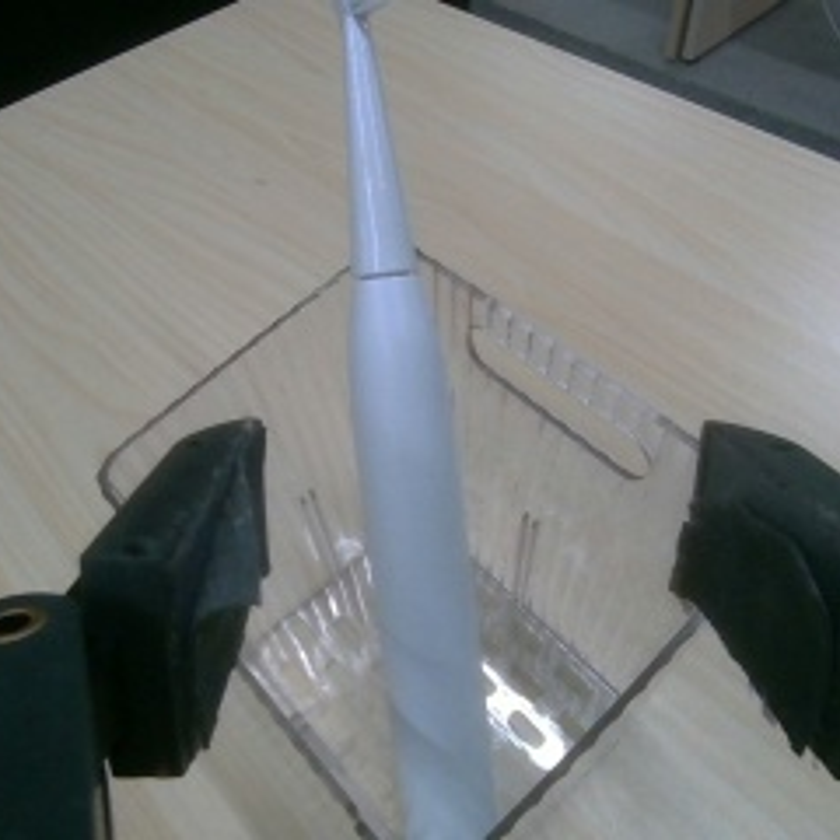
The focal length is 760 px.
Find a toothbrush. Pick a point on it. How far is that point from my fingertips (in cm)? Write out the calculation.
Where the fingertips would meet: pixel (468, 463), depth: about 11.2 cm
Toothbrush: pixel (400, 390), depth: about 17.0 cm
Ahead = object depth - fingertip depth = 17.0 - 11.2 = 5.8 cm
Right of the fingertips: about -1.0 cm
Down from the fingertips: about -1.3 cm
Distance = sqrt(ahead^2 + right^2 + down^2) = sqrt(5.8^2 + (-1.0)^2 + (-1.3)^2) = 6.0 cm
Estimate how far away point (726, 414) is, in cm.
29.4
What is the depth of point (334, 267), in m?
0.359
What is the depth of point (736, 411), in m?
0.296
